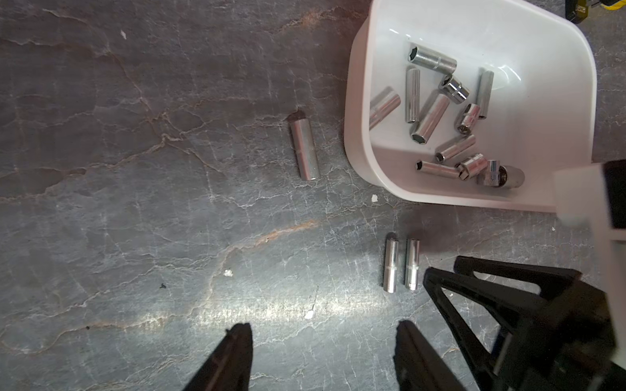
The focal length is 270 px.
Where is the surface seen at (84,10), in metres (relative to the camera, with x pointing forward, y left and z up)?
(0.187, 0.158, 0.121)

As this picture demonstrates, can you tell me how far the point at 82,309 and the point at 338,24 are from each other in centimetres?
29.0

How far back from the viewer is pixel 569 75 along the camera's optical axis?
25.8 cm

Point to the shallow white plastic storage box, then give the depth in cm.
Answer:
(543, 110), 28.2 cm

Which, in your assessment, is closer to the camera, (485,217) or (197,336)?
(197,336)

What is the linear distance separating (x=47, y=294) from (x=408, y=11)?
0.343 m

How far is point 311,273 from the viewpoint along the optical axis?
0.243m

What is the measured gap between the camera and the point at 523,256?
12.47 inches

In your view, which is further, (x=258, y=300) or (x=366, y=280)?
(x=366, y=280)

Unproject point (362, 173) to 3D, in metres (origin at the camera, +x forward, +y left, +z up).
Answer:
(0.224, -0.042, 0.017)

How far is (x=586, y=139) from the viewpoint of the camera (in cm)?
24.9

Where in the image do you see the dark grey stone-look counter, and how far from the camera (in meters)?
(108, 193), 0.198 meters

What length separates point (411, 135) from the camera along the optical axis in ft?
0.852

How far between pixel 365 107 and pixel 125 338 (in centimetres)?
23.3

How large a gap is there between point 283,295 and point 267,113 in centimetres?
14.6

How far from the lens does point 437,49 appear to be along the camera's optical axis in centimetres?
26.6

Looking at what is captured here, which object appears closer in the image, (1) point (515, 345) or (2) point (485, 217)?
(1) point (515, 345)

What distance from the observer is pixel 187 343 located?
0.716 ft

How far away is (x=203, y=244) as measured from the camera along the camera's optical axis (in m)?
0.217
